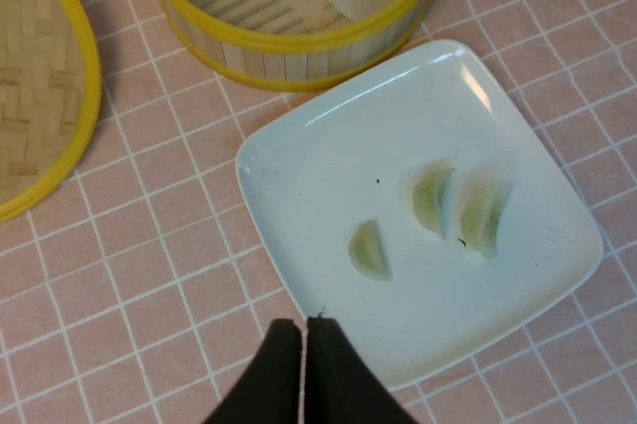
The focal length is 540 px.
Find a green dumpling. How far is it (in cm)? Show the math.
Location: (365, 250)
Opposite edges: (359, 226), (374, 279)
Span in pixels = sqrt((374 - 359)^2 + (279 - 226)^2) = 55 px
True span: about 4.4 cm
Depth = focal length * true span / span in pixels = 540 * 4.4 / 55 = 43.2 cm
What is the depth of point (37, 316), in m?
0.433
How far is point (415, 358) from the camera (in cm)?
41.6
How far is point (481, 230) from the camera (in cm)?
43.6
